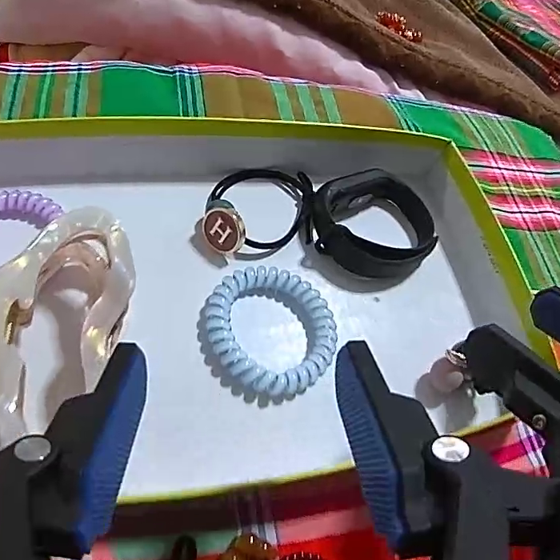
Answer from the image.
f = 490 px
(1) If the image were mirrored left to right before planning, on which side, right or left, would the black wristband at pixel (367, 259) appear?
Solution: Left.
(2) To fix the centring error on the plaid cloth at pixel (558, 43), should the camera be rotated left or right?
Solution: Right.
